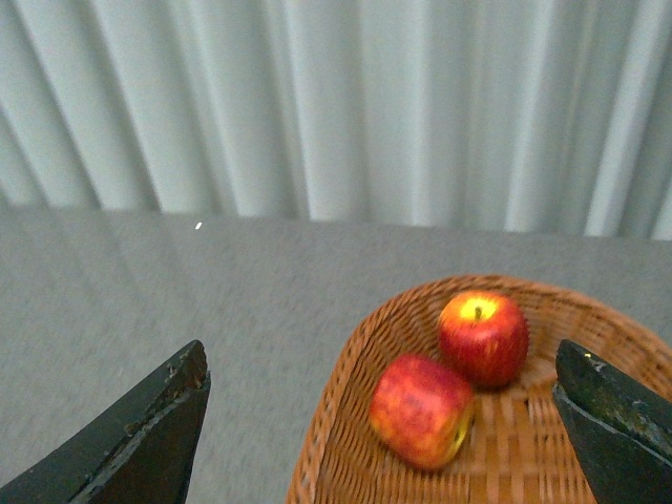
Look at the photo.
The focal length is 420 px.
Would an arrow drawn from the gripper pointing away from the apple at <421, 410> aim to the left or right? left
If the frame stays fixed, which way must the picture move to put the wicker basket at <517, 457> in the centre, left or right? left
